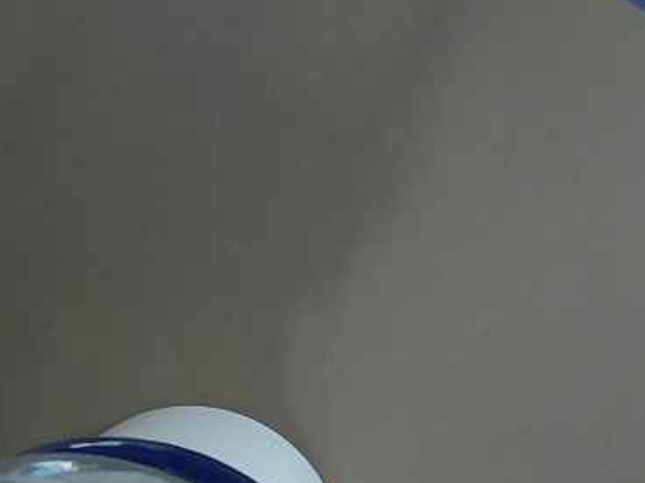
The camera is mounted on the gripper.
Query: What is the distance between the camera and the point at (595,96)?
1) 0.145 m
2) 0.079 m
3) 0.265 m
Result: 3
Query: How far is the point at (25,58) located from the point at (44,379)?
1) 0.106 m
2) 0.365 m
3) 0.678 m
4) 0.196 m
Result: 1
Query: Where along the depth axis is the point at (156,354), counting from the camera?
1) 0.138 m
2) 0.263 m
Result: 2
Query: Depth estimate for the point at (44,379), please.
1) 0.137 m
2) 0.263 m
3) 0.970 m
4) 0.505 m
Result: 2
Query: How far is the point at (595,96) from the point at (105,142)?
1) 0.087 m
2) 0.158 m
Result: 2
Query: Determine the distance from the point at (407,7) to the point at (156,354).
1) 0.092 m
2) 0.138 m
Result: 2
